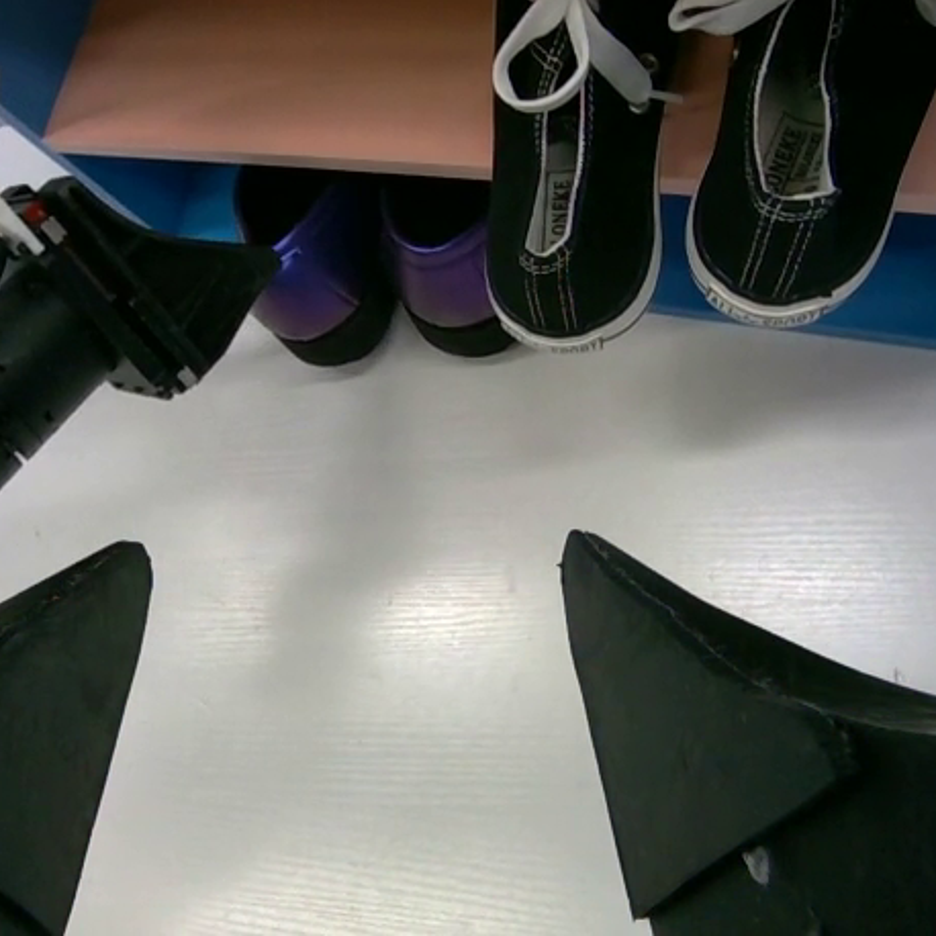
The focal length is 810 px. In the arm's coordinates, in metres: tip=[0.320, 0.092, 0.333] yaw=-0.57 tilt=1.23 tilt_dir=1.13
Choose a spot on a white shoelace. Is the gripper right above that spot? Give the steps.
White shoelace: pixel (726, 1)
Where the gripper would land: (579, 668)
Offset right in the image: about 0.091 m
Offset up in the image: about 0.176 m
Image right, in the arm's axes = (cos(yaw), sin(yaw)) = (cos(-0.57), sin(-0.57)) = (0.842, -0.540)
Image up, in the arm's axes = (-sin(yaw), cos(yaw)) = (0.540, 0.842)
Move = offset right * image right + offset up * image up = 0.091 * (0.842, -0.540) + 0.176 * (0.540, 0.842) = (0.172, 0.099) m
Goal = tip + move = (0.320, 0.092) + (0.172, 0.099) = (0.492, 0.191) m
Distance to move = sqrt(0.172^2 + 0.099^2) = 0.198 m
Lined up (within 0.02 m)? 0.198 >= 0.02, so no
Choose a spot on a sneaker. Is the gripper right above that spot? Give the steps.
Sneaker: pixel (585, 41)
Where the gripper would land: (579, 668)
Offset right in the image: about 0.049 m
Offset up in the image: about 0.174 m
Image right, in the arm's axes = (cos(yaw), sin(yaw)) = (cos(-0.57), sin(-0.57)) = (0.842, -0.540)
Image up, in the arm's axes = (-sin(yaw), cos(yaw)) = (0.540, 0.842)
Move = offset right * image right + offset up * image up = 0.049 * (0.842, -0.540) + 0.174 * (0.540, 0.842) = (0.135, 0.120) m
Goal = tip + move = (0.320, 0.092) + (0.135, 0.120) = (0.455, 0.212) m
Distance to move = sqrt(0.135^2 + 0.120^2) = 0.181 m
Lined up (within 0.02 m)? 0.181 >= 0.02, so no
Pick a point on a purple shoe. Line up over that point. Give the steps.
Purple shoe: pixel (330, 301)
Where the gripper would land: (579, 668)
Offset right in the image: about -0.107 m
Offset up in the image: about 0.194 m
Image right, in the arm's axes = (cos(yaw), sin(yaw)) = (cos(-0.57), sin(-0.57)) = (0.842, -0.540)
Image up, in the arm's axes = (-sin(yaw), cos(yaw)) = (0.540, 0.842)
Move = offset right * image right + offset up * image up = -0.107 * (0.842, -0.540) + 0.194 * (0.540, 0.842) = (0.015, 0.221) m
Goal = tip + move = (0.320, 0.092) + (0.015, 0.221) = (0.335, 0.313) m
Distance to move = sqrt(0.015^2 + 0.221^2) = 0.222 m
Already lined up (within 0.02 m)? 0.222 >= 0.02, so no
